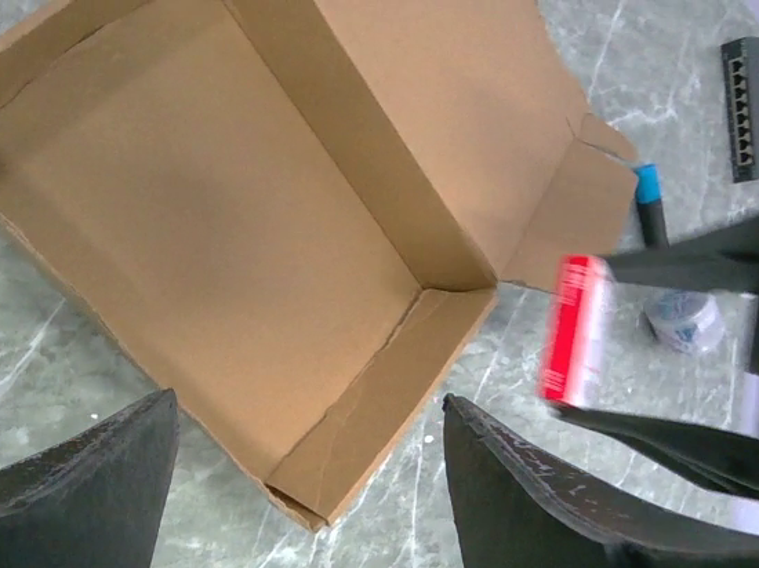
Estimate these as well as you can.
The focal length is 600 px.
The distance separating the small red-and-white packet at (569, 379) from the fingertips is 15 centimeters.
